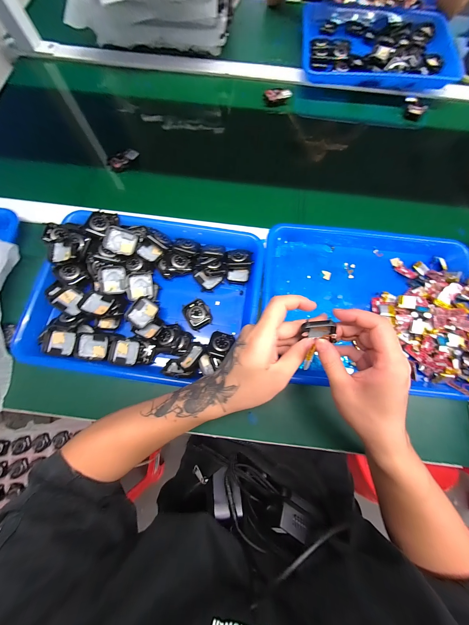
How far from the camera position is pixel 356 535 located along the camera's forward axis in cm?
26.9

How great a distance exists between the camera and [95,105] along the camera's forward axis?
2.106ft

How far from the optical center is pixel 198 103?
55.5 centimetres

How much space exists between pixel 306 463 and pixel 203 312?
13.35 inches

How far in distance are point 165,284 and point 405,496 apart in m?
0.397

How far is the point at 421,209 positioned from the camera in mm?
585

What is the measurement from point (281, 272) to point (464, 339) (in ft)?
0.906

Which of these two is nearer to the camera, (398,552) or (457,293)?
(398,552)

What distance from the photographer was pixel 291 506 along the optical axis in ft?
1.019

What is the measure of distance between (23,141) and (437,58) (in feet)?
3.215

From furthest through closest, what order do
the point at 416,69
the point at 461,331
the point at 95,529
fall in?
the point at 416,69 → the point at 461,331 → the point at 95,529

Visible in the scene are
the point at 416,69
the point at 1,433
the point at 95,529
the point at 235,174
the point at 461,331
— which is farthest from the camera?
the point at 235,174

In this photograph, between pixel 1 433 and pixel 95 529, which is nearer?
pixel 95 529

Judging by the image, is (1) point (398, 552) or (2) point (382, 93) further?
(2) point (382, 93)

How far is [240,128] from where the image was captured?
34.27 inches

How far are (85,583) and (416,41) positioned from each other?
1046 millimetres

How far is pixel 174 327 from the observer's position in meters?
0.313

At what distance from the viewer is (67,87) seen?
1.848ft

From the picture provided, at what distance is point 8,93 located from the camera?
1.545 feet

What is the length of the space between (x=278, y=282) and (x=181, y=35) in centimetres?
59.4

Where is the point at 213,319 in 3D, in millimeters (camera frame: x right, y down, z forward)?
(-33, 11, 336)

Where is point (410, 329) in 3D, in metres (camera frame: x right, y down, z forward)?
(0.261, 0.025, 0.316)

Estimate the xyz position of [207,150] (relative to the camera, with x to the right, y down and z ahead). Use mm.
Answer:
(-114, -685, 899)
